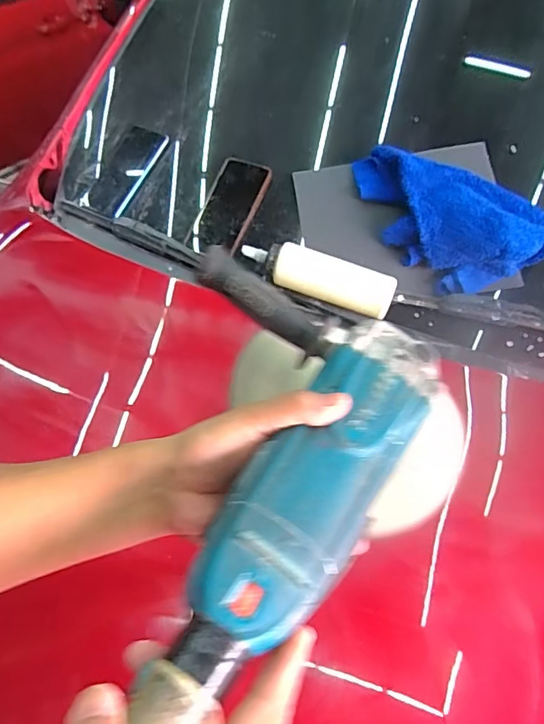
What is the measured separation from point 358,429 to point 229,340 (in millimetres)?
303

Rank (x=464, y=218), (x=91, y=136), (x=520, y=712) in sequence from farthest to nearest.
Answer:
(x=91, y=136), (x=464, y=218), (x=520, y=712)

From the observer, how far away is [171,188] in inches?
29.66

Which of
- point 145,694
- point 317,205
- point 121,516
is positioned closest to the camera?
point 145,694

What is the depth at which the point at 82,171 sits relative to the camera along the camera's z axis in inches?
31.71

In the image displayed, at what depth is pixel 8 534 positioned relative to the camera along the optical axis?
0.892ft

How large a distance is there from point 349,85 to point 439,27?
165 millimetres

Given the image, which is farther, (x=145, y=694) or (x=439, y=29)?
(x=439, y=29)

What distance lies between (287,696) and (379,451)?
5.80 inches

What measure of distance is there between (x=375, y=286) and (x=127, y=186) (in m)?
0.43

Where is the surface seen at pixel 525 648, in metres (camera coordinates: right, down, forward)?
(0.207, 0.236, 0.358)

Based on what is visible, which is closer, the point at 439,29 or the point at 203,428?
the point at 203,428

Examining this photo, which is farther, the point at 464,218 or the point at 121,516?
the point at 464,218

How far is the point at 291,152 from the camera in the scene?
81.2cm

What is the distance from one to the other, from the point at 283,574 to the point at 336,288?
43.5 centimetres

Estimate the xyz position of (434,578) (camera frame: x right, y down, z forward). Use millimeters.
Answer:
(141, 190, 387)

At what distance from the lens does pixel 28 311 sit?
585 millimetres

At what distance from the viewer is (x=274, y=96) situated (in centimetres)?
79.0

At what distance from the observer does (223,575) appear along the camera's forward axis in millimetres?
214

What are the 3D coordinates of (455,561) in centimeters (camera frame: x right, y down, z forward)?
(16.2, 17.8, 39.5)

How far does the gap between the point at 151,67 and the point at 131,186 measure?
269 mm

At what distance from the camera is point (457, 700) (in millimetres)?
332

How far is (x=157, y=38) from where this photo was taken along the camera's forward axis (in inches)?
35.22
